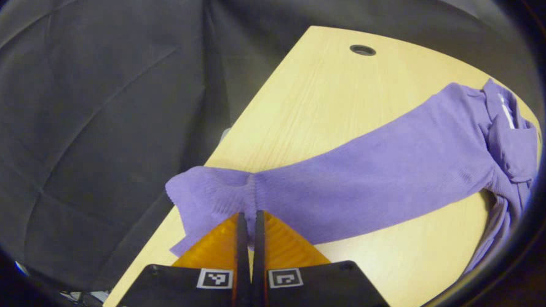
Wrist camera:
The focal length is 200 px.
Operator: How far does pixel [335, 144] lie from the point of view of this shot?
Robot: 0.212 meters.
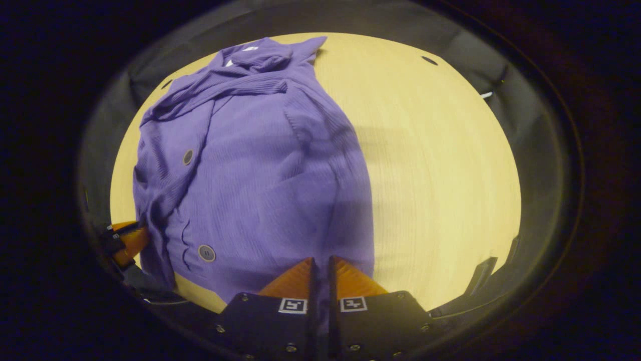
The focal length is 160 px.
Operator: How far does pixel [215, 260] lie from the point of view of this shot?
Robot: 0.119 meters.
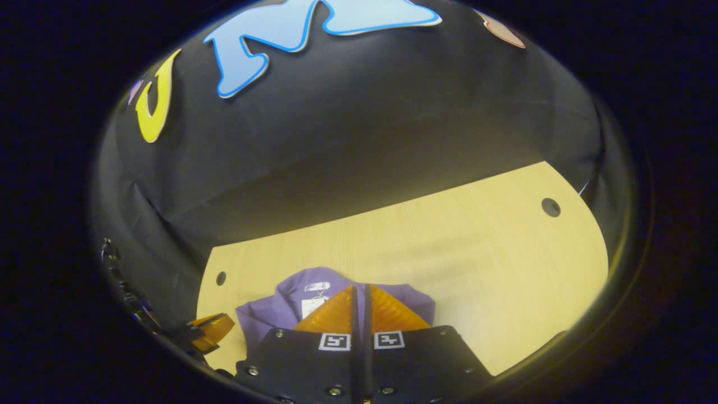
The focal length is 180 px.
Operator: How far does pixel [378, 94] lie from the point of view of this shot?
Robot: 0.205 meters.
